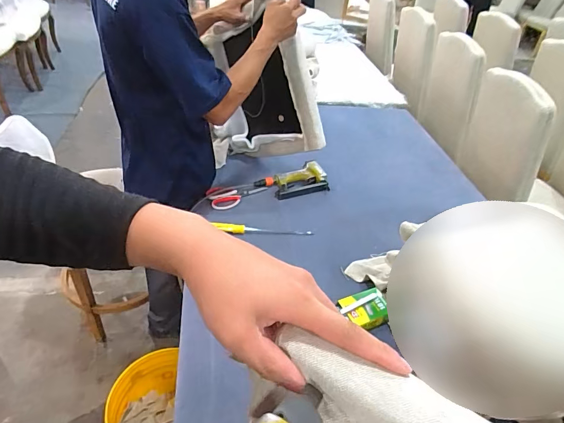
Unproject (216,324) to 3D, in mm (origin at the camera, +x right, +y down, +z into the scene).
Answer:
(-48, 82, 276)

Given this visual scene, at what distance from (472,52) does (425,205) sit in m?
0.92

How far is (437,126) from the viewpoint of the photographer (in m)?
2.17

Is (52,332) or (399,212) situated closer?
(399,212)

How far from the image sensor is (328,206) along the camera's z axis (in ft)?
3.93

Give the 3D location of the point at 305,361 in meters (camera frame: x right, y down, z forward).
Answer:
(0.018, 0.113, 0.283)

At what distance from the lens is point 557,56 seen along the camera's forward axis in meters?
1.94

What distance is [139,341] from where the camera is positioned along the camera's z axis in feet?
5.13

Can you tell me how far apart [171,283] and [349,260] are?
67.1 centimetres

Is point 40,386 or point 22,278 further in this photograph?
point 22,278

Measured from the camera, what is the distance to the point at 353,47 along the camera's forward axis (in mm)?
2558

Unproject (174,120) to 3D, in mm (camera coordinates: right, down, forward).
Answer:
(-271, -228, 948)

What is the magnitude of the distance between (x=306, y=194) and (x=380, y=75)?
133.4cm

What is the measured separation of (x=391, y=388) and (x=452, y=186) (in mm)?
1206

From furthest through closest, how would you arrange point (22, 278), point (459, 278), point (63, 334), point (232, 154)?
point (22, 278)
point (63, 334)
point (232, 154)
point (459, 278)

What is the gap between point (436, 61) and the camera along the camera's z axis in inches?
79.37

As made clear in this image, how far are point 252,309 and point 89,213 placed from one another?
15.6 centimetres

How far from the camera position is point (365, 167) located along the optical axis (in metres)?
1.39

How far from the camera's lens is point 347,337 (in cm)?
28.2

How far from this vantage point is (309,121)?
1.12 m

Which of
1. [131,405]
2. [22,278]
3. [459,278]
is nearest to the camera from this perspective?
[459,278]

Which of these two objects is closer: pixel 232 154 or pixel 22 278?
pixel 232 154

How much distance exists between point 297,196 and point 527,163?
93.6 centimetres
